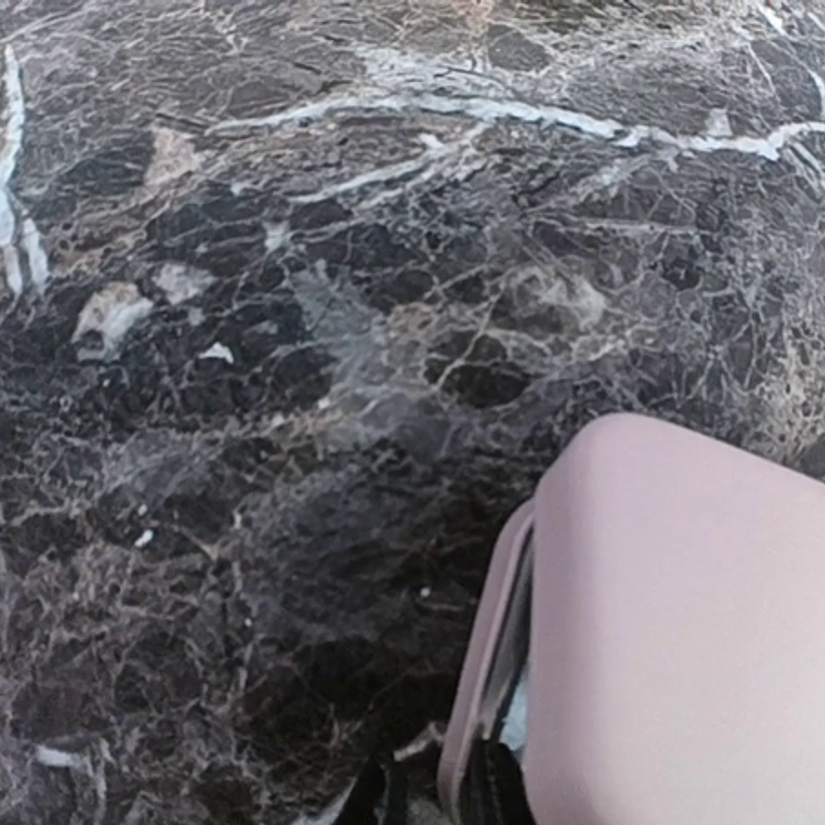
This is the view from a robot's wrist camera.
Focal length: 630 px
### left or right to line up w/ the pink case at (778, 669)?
right

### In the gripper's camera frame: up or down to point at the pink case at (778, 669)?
up

